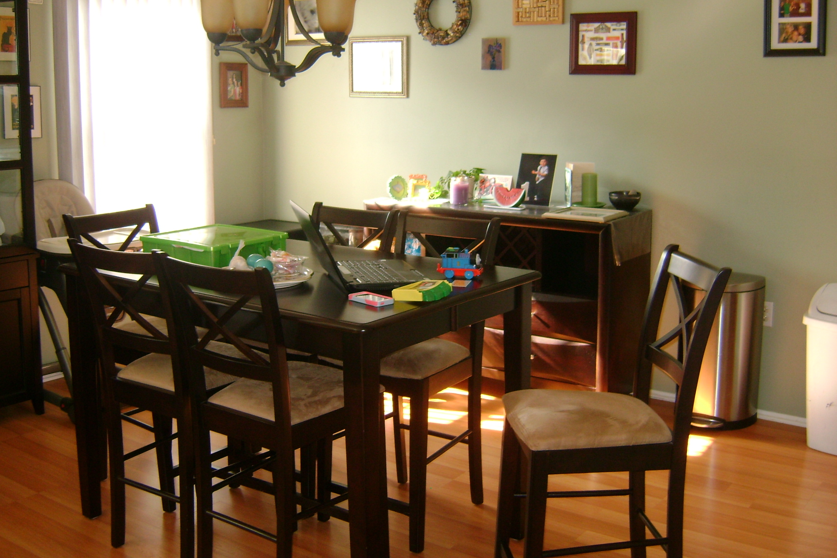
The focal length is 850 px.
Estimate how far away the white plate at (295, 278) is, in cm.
253.3
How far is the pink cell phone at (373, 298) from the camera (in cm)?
228.9
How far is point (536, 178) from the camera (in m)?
4.004
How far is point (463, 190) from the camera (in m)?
4.039
